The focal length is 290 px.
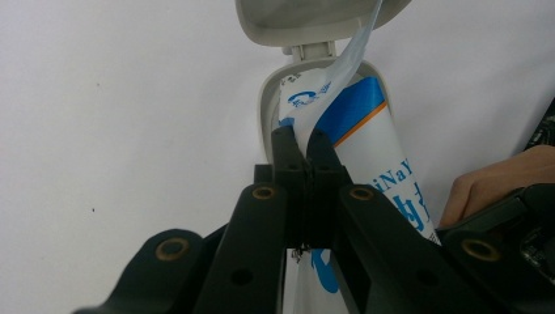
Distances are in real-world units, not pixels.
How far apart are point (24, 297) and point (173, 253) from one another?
308 mm

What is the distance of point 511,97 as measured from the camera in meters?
0.266

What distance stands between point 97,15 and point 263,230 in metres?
0.288

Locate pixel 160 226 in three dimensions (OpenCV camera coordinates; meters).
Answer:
(-0.108, 0.064, 0.260)

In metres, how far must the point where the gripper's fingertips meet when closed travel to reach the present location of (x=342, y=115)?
0.032

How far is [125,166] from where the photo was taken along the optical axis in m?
0.258

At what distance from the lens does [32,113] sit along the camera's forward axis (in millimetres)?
255

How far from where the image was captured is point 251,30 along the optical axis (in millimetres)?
140

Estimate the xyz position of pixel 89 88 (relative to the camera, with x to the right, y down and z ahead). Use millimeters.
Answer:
(-170, -63, 256)

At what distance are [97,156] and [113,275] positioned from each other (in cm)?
11.1

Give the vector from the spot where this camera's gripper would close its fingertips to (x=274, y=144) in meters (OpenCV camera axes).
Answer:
(-0.011, -0.007, -0.008)

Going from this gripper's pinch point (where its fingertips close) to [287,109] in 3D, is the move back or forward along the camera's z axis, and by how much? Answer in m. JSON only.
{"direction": "forward", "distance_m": 0.026}

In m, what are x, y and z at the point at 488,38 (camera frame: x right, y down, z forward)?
(0.198, -0.111, 0.264)

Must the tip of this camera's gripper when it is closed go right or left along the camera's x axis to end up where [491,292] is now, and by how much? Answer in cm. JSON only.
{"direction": "right", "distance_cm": 2.8}

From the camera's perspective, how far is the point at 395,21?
0.261 m

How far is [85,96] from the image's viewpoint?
0.256 metres

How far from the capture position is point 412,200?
0.373 ft

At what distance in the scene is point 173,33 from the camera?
256 millimetres

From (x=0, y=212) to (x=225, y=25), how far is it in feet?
0.871

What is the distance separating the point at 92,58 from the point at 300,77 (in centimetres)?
21.5

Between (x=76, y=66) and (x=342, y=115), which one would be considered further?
(x=76, y=66)

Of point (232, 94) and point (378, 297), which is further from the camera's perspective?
point (232, 94)

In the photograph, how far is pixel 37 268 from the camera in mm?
258

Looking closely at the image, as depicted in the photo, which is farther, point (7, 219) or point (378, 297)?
point (7, 219)

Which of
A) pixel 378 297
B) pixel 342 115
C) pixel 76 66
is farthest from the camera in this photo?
pixel 76 66

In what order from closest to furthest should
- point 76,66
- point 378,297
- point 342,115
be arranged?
point 378,297 → point 342,115 → point 76,66

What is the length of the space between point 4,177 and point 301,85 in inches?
11.35
